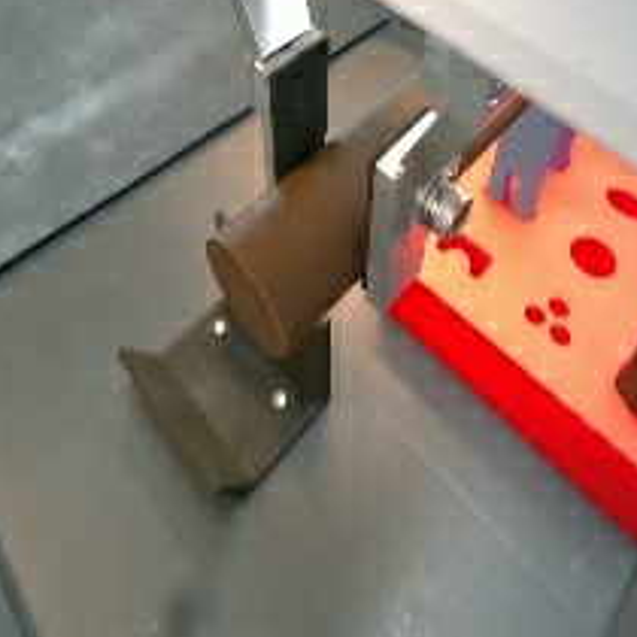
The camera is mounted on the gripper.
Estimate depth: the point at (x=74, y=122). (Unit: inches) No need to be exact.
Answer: 19 in from the camera.
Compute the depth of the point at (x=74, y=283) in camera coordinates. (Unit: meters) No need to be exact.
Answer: Estimated at 0.43 m.
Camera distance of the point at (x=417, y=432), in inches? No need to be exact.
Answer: Approximately 14 in.
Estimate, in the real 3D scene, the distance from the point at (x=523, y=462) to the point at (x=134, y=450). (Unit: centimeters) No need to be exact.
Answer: About 29 cm apart.
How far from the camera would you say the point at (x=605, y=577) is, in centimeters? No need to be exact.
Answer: About 30 cm.
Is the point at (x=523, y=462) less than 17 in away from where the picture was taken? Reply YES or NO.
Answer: YES
